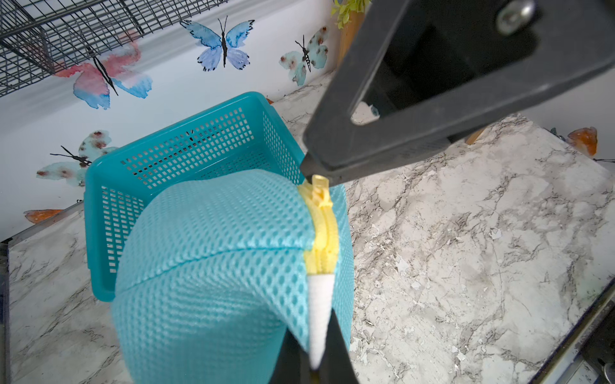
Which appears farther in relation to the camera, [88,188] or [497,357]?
[88,188]

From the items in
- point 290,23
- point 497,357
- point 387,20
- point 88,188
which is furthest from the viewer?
point 290,23

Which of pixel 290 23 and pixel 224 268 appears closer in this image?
pixel 224 268

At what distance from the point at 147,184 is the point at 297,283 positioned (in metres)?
0.52

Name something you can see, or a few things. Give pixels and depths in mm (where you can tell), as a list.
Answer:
- bag (216, 249)
- rigid teal slotted basket (167, 159): 449 mm

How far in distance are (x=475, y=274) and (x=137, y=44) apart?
27.57 inches

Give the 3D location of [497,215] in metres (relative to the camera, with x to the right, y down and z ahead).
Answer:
(0.360, 0.035, 0.415)

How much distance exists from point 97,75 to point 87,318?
40.2 centimetres

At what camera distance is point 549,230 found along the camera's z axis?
0.40 metres

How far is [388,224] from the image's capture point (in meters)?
0.42

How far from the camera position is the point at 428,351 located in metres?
0.33

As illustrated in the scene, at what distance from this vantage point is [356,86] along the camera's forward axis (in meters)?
0.07

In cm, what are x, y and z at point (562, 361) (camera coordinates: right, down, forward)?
(37.4, 23.0, 31.7)

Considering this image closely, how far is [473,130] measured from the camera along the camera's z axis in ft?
0.21

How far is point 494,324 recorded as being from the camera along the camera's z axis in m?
0.34

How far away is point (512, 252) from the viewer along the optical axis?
385mm

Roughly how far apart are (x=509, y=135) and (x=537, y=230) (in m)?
0.21

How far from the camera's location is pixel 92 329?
37.4cm
